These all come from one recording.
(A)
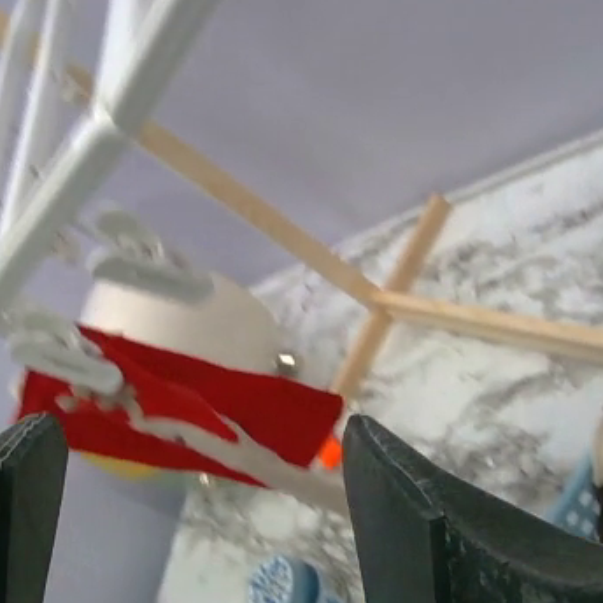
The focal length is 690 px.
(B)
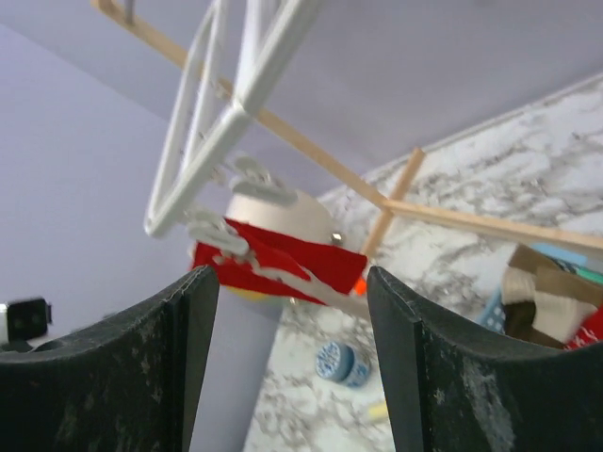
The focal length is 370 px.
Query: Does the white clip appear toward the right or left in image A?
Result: Left
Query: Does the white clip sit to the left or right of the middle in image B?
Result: Left
